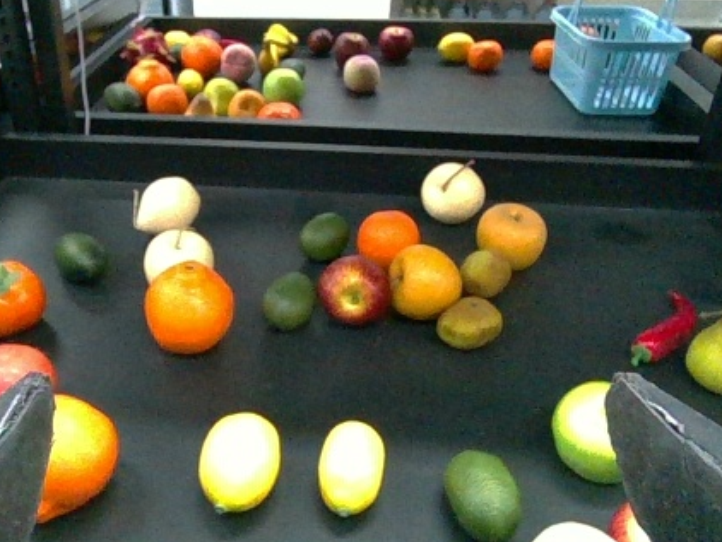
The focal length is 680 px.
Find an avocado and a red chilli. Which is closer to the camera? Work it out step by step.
Avocado: at (483, 496), depth ≈ 52.2 cm
Red chilli: at (662, 327), depth ≈ 72.7 cm
Comparison: 52.2 < 72.7
Closer: avocado
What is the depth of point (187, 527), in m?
0.55
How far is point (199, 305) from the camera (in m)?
0.70
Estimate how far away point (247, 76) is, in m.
1.58
